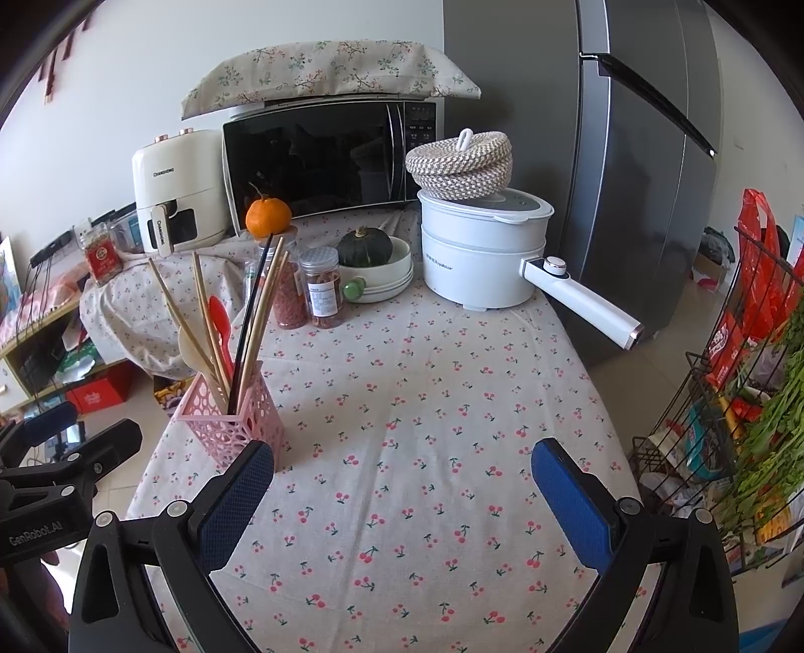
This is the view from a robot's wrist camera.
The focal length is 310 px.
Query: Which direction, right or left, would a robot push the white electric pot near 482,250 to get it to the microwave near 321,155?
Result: left
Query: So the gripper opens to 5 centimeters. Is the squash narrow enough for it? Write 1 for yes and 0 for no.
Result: 0
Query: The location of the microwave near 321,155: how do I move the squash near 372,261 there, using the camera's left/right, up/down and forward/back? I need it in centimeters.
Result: left: 11.1 / up: 24.2 / forward: 1.3
